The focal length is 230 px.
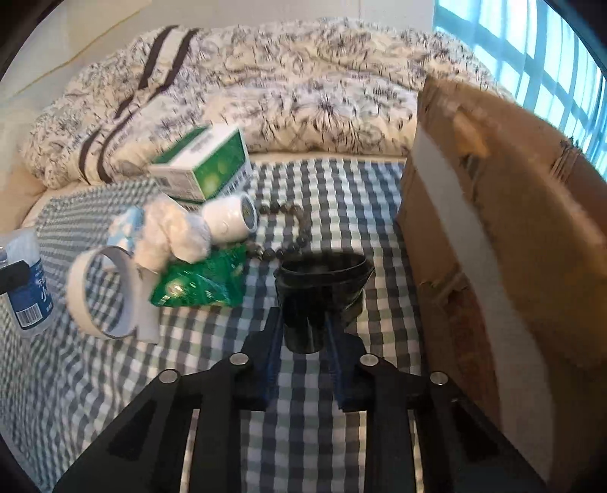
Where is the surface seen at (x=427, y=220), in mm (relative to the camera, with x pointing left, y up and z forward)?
(-80, 22, 135)

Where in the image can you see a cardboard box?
(512, 228)

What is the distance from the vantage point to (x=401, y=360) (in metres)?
0.14

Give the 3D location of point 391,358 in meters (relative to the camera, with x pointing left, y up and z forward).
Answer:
(-0.062, -0.073, 0.145)

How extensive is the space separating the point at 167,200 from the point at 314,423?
7.34 inches

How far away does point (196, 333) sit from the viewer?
16.6cm

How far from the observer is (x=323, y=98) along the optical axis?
28.0 cm

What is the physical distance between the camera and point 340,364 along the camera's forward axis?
3.06 inches

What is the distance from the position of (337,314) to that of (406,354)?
0.255 feet

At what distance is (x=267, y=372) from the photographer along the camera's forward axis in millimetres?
73

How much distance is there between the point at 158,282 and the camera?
0.16 meters

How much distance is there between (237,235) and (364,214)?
0.417ft

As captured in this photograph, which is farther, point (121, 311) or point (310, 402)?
point (121, 311)

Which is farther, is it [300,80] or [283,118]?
[300,80]

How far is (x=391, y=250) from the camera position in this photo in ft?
0.67

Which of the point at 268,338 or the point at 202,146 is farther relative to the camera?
the point at 202,146

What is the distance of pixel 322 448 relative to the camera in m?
0.11

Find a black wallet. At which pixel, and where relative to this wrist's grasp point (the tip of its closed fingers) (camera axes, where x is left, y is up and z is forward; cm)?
(323, 292), offset (-0.9, 1.9, -1.8)

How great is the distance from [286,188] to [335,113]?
128 mm
